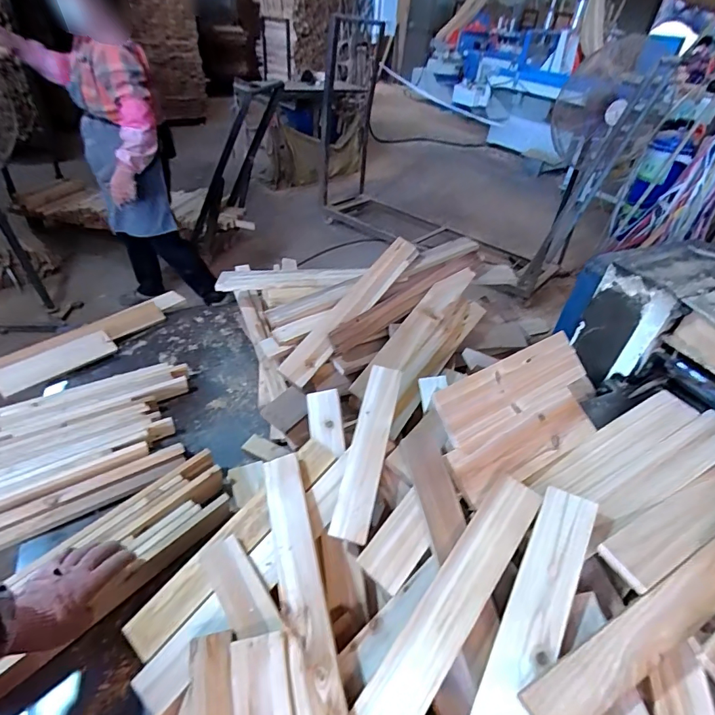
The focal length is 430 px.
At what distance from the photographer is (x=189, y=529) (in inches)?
27.17

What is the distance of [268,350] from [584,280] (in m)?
0.630

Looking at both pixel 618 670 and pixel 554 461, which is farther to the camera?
pixel 554 461

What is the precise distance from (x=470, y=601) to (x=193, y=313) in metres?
1.084

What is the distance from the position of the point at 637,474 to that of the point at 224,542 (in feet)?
1.821

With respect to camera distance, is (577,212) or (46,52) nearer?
(46,52)

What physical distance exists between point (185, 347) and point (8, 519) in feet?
1.759

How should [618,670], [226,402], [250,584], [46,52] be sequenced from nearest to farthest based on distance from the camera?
[618,670], [250,584], [226,402], [46,52]

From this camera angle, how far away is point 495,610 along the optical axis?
0.487 meters

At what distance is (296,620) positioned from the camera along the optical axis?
1.557 ft

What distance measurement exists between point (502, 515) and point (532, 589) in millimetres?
84

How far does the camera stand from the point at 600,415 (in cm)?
69.4

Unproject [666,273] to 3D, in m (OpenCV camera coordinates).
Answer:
(0.509, -0.139, 0.706)

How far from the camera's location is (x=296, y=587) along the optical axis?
498 mm

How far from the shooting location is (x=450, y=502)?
56.2cm

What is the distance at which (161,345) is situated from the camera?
1137mm

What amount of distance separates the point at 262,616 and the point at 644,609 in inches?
16.36

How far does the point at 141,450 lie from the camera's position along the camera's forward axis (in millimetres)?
825

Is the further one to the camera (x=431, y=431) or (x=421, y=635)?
(x=431, y=431)

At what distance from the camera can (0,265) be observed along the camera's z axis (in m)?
2.242

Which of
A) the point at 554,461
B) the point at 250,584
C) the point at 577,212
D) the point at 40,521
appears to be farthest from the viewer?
the point at 577,212

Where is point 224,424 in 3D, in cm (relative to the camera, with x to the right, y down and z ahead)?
(-29.3, 14.6, 94.0)

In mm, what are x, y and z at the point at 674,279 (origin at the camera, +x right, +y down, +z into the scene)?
(510, -126, 690)
